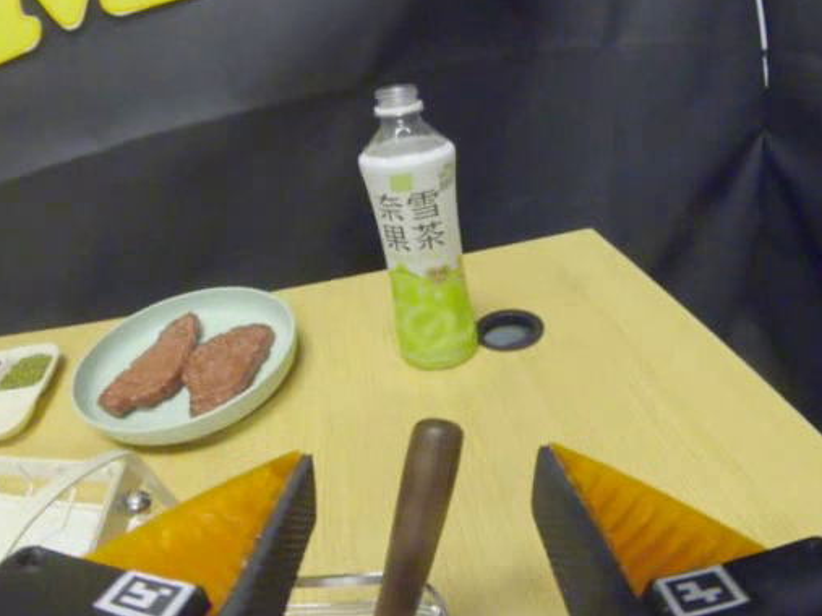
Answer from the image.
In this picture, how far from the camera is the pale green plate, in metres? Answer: 0.470 meters
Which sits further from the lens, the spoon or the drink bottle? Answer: the drink bottle
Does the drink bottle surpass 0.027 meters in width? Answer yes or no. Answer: yes
